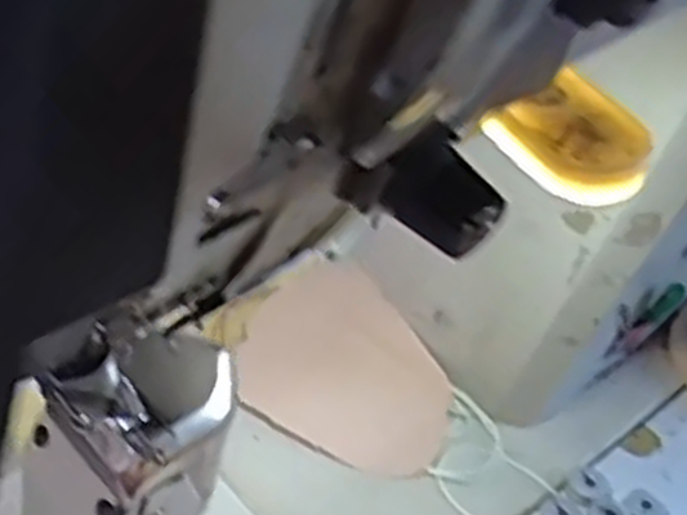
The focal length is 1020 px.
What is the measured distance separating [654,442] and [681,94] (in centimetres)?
25.4

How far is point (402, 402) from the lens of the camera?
0.59 m

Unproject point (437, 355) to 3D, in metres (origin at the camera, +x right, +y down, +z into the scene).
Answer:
(0.053, 0.059, 0.616)

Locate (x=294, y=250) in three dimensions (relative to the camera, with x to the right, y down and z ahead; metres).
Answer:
(-0.015, -0.002, 0.308)

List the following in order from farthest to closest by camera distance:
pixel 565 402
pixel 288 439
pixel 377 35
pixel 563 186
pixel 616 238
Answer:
pixel 565 402
pixel 288 439
pixel 616 238
pixel 563 186
pixel 377 35

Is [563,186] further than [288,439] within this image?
No

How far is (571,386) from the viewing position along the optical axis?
623mm

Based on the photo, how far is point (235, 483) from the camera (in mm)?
537

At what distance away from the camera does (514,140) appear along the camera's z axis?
0.33m

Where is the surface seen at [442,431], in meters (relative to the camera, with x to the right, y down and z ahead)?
(0.055, 0.099, 0.586)

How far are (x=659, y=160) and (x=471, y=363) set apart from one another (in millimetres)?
180

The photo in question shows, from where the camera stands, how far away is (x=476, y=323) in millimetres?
582

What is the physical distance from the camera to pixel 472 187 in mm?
252

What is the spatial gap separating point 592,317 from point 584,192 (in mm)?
233

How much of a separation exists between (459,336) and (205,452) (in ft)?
0.89

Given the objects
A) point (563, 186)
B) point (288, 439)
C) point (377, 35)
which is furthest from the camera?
point (288, 439)

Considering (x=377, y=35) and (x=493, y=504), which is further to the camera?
(x=493, y=504)

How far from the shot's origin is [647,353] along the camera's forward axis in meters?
0.66

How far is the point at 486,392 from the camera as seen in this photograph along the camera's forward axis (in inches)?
23.97

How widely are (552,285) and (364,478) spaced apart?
0.459 feet

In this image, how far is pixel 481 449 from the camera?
1.925 ft

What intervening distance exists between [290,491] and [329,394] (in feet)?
0.22

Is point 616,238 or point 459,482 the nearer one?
point 616,238
